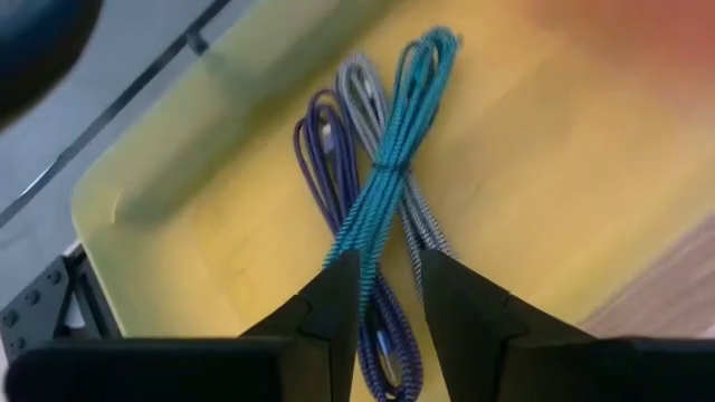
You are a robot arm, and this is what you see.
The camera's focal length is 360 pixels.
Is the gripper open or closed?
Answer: Open
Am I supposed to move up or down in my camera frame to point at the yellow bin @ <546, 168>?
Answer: up
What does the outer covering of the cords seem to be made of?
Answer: Braided fabric
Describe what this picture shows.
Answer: Dark gripper fingers reach toward a bundled teal cord lying across purple and gray cords in a yellow tray.
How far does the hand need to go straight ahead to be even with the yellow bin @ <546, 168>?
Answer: 2.8 inches
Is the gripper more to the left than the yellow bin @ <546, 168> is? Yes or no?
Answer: yes
